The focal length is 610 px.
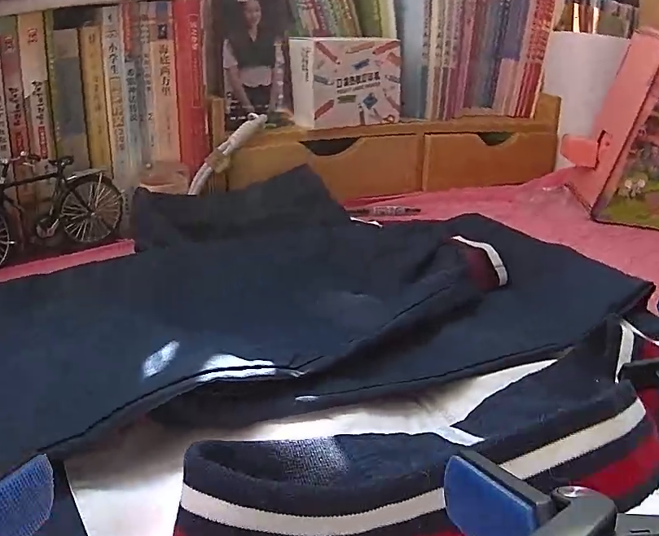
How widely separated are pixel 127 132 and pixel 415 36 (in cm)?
35.0

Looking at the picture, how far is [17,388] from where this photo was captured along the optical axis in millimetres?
268

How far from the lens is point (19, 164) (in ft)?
1.621

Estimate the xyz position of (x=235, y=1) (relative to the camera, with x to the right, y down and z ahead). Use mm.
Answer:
(-89, -273, 574)

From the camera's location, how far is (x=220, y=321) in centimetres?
35.8

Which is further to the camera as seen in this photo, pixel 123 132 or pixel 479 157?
pixel 479 157

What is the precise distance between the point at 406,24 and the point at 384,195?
0.209 m

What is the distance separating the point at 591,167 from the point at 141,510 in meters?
0.653

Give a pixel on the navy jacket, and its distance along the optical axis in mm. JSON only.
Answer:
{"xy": [174, 321], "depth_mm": 341}

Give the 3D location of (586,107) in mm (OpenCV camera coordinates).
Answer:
(349, -217, 752)

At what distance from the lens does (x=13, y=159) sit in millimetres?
482

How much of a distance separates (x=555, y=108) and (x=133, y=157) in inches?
22.17

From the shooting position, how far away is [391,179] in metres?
0.681

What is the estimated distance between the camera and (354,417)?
1.033ft

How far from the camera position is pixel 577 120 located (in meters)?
0.767

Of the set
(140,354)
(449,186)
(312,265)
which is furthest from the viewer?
(449,186)

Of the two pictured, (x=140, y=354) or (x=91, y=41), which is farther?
(x=91, y=41)

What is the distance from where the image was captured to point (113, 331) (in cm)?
31.1
